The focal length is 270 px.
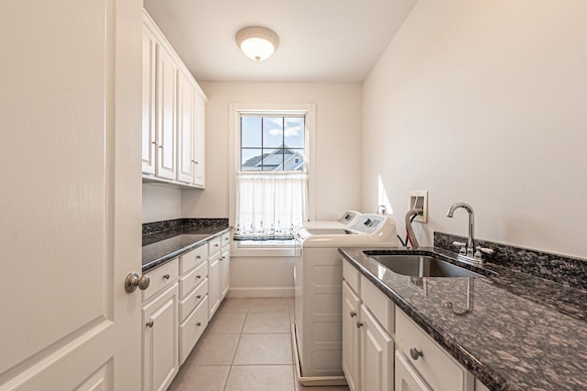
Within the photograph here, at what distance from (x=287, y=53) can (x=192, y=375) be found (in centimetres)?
274

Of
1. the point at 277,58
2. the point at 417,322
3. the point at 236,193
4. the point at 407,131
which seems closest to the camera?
the point at 417,322

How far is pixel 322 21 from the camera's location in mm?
2135

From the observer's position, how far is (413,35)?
201 centimetres

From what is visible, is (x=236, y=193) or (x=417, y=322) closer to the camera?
(x=417, y=322)

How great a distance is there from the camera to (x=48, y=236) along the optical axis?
0.52 metres

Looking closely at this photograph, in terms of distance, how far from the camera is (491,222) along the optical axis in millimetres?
1237

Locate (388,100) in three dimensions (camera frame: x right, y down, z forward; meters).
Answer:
(0.86, -0.86, 2.46)

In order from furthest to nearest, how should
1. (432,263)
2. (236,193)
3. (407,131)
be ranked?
1. (236,193)
2. (407,131)
3. (432,263)

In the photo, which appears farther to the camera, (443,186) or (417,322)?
(443,186)

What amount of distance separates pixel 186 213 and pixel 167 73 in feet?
5.22

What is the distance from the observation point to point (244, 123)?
326cm

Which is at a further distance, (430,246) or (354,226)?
(354,226)

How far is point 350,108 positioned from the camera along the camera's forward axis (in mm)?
3230

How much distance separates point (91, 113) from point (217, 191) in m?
2.54

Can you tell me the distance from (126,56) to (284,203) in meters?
2.50

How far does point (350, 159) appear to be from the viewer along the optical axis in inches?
127

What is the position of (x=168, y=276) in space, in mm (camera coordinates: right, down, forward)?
(-687, 446, 1431)

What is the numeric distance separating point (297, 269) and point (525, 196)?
149 cm

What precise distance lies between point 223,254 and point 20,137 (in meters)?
2.39

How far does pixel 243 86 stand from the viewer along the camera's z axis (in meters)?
3.15

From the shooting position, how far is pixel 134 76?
0.83 metres

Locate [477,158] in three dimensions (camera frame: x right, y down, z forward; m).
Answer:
(0.90, -0.18, 1.33)
